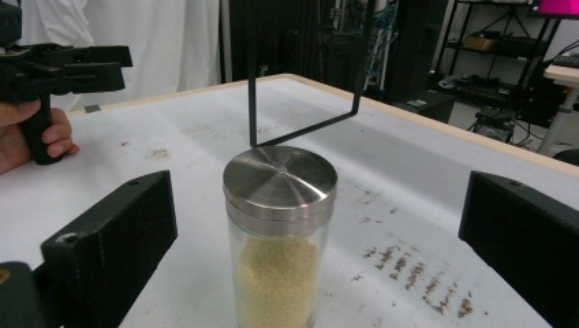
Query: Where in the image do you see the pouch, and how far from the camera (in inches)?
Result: no pouch visible
